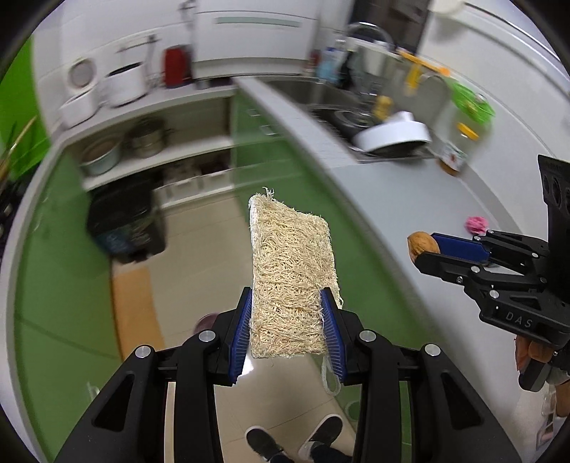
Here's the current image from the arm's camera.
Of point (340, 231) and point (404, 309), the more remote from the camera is point (340, 231).
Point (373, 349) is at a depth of 2.7 in.
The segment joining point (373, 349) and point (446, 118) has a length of 33.9 in.
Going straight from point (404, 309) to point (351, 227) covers 7.3 in.
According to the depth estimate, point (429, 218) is 15.7 in from the camera.
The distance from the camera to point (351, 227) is 16.4 in.
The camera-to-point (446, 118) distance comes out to 21.2 in.
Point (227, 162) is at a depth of 54.7 in.
